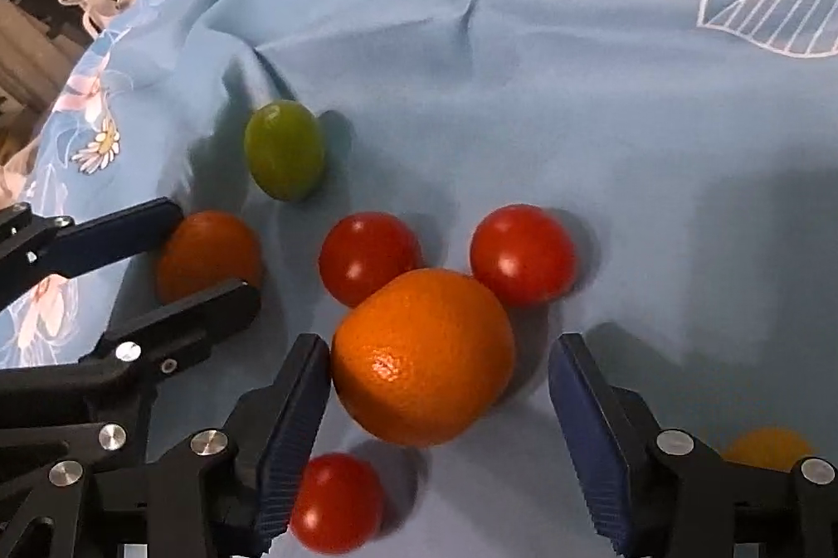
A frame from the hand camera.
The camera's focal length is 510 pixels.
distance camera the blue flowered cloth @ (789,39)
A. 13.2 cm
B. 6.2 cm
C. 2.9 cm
A
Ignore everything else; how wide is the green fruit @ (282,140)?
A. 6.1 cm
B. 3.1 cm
B
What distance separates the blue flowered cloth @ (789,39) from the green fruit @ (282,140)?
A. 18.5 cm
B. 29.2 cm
A
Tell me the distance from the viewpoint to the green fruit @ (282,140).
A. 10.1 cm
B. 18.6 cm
B
